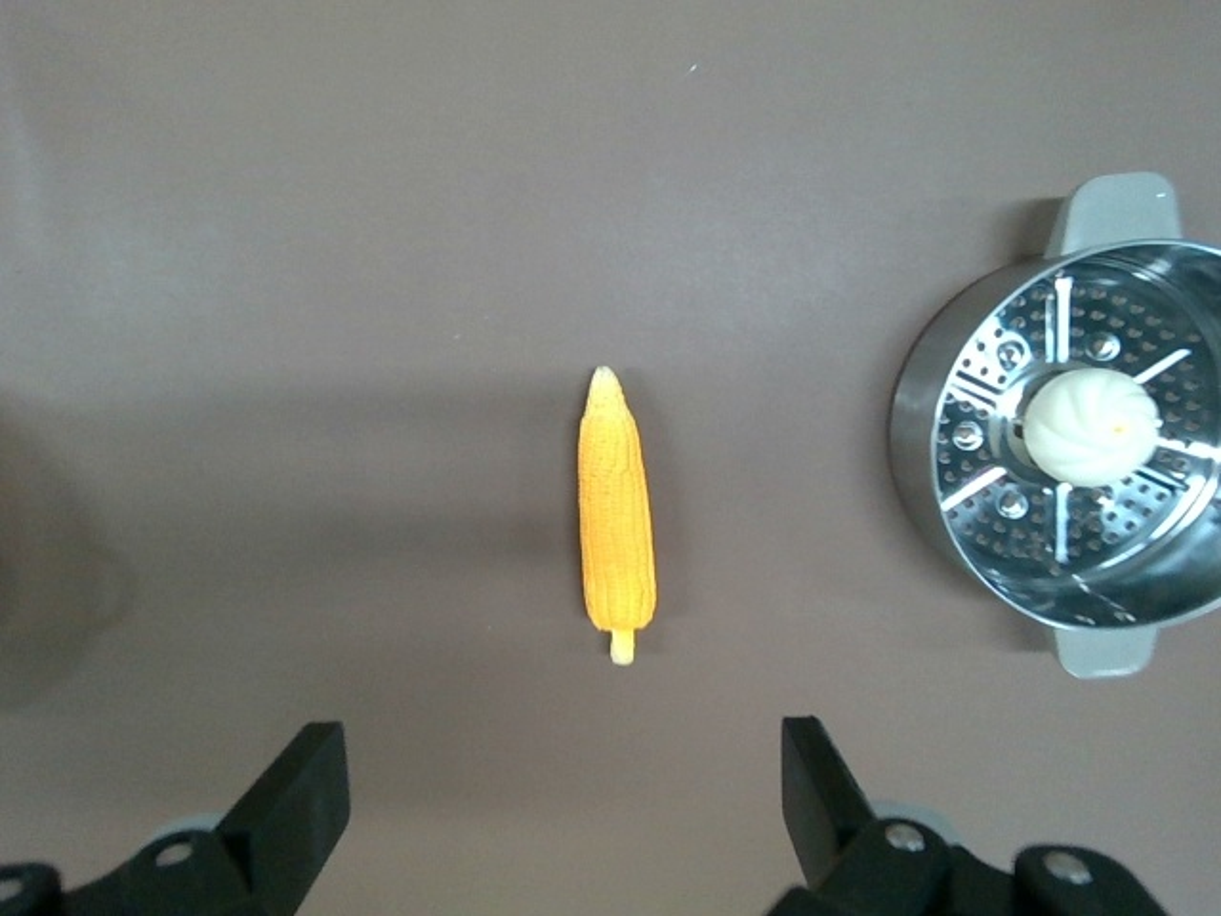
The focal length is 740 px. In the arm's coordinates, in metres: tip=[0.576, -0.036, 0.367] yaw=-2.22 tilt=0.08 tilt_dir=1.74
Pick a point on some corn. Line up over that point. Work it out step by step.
Corn: pixel (613, 491)
Where the gripper would land: (619, 466)
Error right in the image ≈ -0.005 m
Error up in the image ≈ -0.016 m
Image right, in the arm's axes = (cos(yaw), sin(yaw)) = (cos(-2.22), sin(-2.22)) = (-0.605, -0.797)
Image up, in the arm's axes = (-sin(yaw), cos(yaw)) = (0.797, -0.605)
Move = error right × image right + error up × image up = -0.005 × (-0.605, -0.797) + (-0.016) × (0.797, -0.605) = (-0.010, 0.014) m
New position = tip + move = (0.576, -0.036) + (-0.010, 0.014) = (0.566, -0.022) m
Length of the move = √((-0.010)² + 0.014²) = 0.017 m
Lined up before the move (within 0.02 m)? 0.017 < 0.02, so yes
